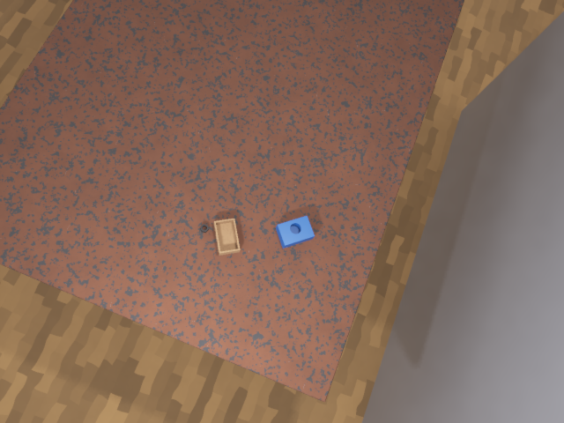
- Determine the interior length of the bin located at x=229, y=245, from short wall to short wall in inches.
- Approx. 2.5 inches.
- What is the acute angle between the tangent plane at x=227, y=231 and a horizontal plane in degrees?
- Approx. 0°.
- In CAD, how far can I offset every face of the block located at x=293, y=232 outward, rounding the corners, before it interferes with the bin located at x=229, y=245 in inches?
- Approx. 3.5 inches.
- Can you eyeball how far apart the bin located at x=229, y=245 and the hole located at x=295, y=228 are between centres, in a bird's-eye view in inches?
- Approx. 5.8 inches.
